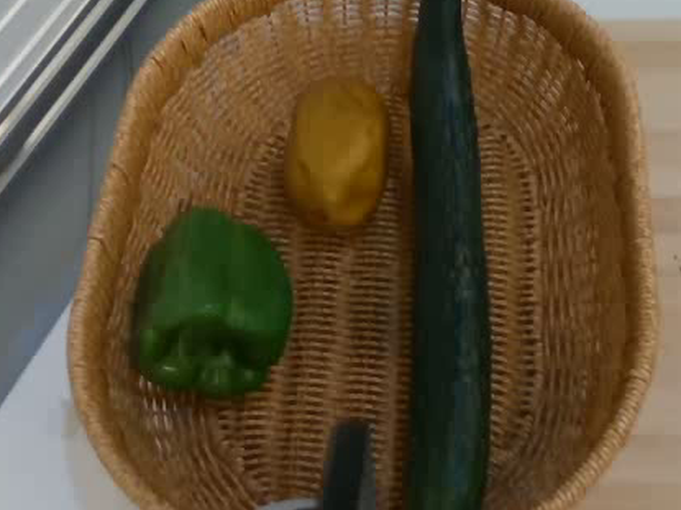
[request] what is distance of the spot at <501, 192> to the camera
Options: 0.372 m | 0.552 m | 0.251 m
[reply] 0.552 m
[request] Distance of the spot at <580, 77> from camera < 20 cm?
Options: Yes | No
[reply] No
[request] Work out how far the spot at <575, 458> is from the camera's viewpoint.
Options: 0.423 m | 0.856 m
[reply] 0.423 m
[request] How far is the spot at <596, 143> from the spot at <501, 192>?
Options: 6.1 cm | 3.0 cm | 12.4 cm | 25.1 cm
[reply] 6.1 cm
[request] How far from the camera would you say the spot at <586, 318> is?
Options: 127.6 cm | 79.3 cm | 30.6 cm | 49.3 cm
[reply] 49.3 cm
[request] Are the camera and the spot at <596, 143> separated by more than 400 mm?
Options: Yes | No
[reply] Yes
